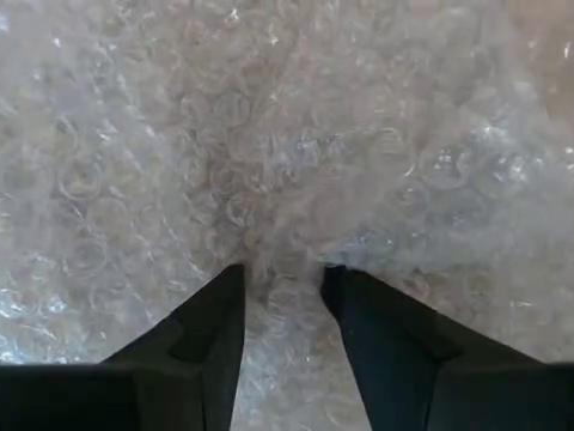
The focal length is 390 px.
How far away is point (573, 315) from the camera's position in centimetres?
10.5

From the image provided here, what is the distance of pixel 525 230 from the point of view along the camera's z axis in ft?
0.330

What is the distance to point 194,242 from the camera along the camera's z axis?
10.2 cm

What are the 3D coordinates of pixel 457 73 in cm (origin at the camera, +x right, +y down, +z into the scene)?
(4.0, -3.3, 9.4)

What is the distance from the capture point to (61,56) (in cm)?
9.2

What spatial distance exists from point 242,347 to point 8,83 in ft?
0.294

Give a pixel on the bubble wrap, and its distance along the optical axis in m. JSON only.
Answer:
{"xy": [281, 278], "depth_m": 0.103}

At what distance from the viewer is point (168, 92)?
3.68 inches

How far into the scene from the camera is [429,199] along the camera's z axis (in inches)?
3.85

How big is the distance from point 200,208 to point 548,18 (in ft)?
0.309

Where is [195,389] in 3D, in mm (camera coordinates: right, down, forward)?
(-12, 23, 50)

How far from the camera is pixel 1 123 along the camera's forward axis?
9.5 centimetres

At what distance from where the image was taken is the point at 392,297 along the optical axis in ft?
0.273

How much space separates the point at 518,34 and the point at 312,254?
7.1cm

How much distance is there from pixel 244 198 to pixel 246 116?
20 mm
